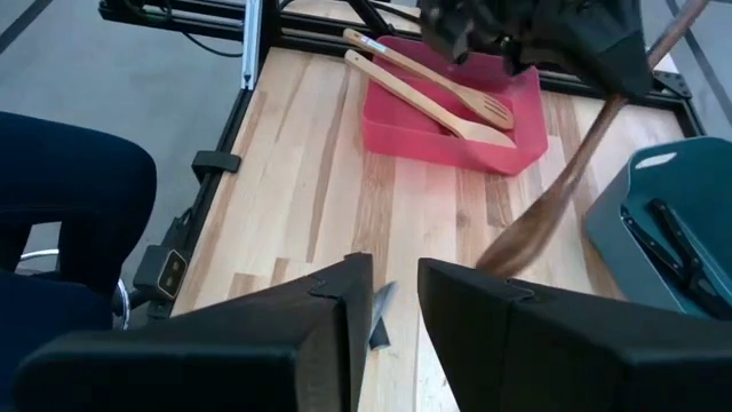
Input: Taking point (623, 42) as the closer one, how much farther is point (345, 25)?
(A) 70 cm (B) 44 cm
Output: (B) 44 cm
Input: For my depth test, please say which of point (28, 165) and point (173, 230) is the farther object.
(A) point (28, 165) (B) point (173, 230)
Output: (A) point (28, 165)
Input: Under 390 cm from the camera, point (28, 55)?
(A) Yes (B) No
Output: (A) Yes
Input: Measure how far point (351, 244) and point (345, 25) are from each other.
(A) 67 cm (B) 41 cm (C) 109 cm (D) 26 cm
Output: (B) 41 cm
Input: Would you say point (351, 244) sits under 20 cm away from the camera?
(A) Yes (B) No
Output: (B) No
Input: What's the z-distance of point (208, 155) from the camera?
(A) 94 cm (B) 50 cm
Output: (B) 50 cm
